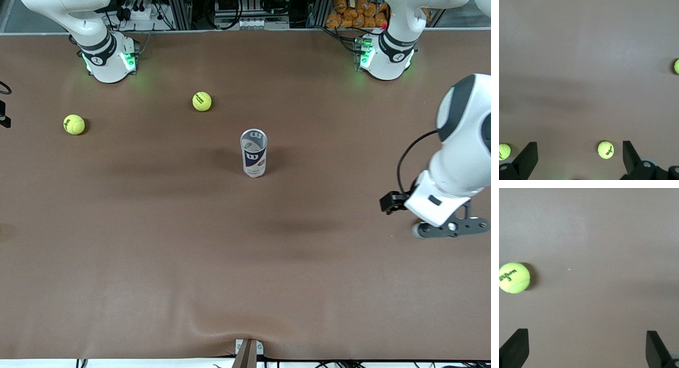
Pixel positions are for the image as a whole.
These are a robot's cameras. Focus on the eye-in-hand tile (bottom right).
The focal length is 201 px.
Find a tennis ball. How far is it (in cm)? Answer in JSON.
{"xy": [513, 277], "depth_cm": 42.2}
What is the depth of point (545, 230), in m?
0.463
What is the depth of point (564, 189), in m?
0.448
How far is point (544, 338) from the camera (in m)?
0.500
